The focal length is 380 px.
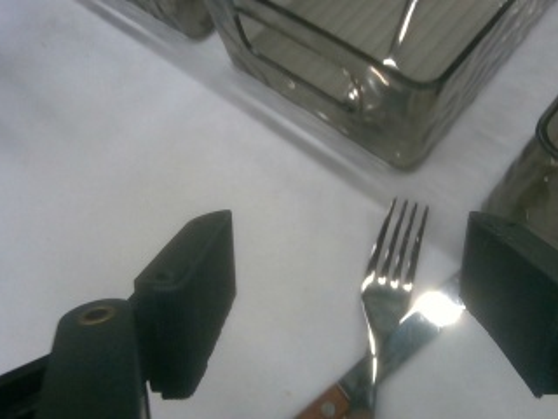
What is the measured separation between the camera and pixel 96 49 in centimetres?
29.7

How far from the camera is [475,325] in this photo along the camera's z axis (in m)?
0.17

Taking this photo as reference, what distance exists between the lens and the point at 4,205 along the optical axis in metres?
0.26

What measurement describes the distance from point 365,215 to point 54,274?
183 mm

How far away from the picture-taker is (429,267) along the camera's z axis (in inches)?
7.37

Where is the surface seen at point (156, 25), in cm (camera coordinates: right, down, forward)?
(-9.2, -13.9, 29.4)

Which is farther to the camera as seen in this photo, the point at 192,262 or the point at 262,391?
the point at 262,391

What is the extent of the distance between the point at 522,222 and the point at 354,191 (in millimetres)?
85

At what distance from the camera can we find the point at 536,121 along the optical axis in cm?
20.3

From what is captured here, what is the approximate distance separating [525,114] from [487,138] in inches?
1.10

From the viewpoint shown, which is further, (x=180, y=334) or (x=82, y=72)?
(x=82, y=72)

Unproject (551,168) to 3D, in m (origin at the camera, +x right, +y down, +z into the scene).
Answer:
(0.096, -0.014, 0.124)

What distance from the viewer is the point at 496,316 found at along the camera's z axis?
0.267 ft

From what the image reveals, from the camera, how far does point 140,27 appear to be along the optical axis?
29.7 centimetres

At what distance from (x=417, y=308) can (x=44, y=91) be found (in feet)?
0.97

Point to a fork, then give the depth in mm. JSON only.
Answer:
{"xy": [386, 292], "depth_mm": 187}

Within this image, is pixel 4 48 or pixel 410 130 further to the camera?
pixel 4 48

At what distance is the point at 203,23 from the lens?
27.1cm
